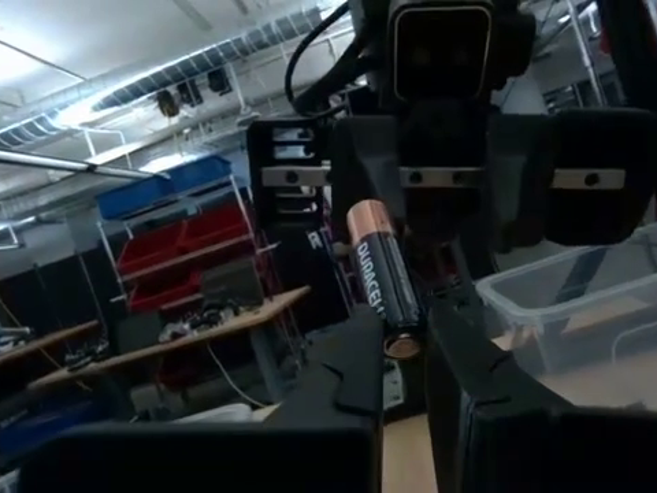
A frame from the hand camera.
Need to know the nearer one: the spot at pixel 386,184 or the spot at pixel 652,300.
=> The spot at pixel 386,184 is nearer the lens.
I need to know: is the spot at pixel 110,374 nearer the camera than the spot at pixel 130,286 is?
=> yes
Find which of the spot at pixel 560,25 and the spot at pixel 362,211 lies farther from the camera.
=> It would be the spot at pixel 560,25.
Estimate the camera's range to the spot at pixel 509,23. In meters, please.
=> Roughly 0.197m.
